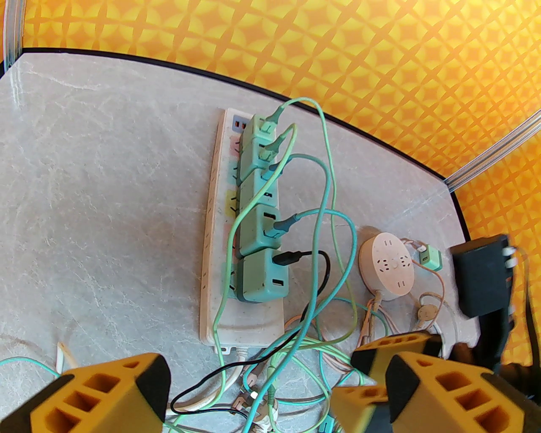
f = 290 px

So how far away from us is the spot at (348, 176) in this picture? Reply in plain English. Somewhere near 47.0 cm.
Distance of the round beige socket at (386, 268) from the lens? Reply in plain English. 37.6 cm or so.
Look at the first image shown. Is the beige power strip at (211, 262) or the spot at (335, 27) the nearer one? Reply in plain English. Pretty sure it's the beige power strip at (211, 262).
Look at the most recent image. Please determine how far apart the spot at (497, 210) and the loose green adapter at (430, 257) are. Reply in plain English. The distance is about 40.8 cm.
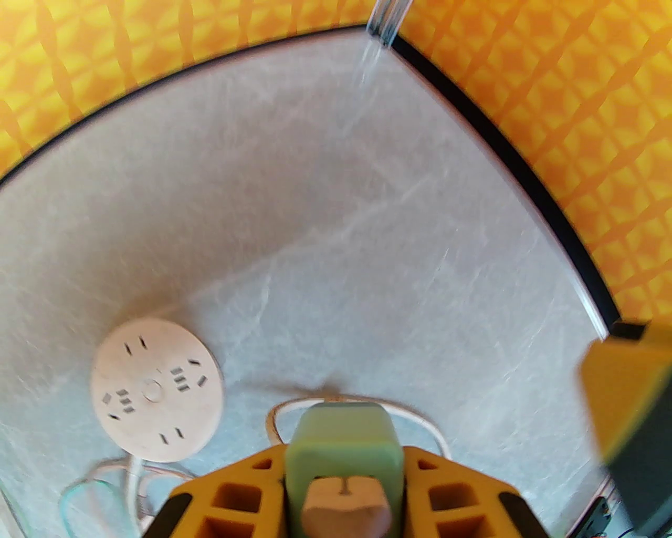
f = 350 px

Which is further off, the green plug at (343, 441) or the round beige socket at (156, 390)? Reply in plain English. My answer is the round beige socket.
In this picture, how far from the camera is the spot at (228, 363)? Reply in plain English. 24.9 cm, roughly.
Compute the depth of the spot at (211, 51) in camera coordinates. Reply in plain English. The spot at (211, 51) sits about 33.6 cm away.
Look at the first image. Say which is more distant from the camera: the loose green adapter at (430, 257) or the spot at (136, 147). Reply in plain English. My answer is the loose green adapter at (430, 257).
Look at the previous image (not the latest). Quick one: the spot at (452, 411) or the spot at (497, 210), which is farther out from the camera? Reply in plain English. The spot at (497, 210) is the farther one.
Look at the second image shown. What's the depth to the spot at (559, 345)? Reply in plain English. Its depth is about 32.6 cm.
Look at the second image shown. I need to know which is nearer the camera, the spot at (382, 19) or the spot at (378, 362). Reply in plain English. I'd say the spot at (378, 362).
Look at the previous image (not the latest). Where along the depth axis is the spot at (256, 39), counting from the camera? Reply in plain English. That's 39.0 cm.
